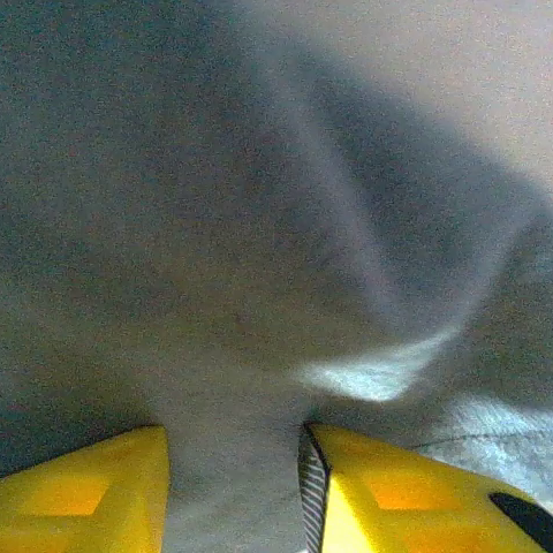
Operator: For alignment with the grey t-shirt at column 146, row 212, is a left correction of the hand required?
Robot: yes
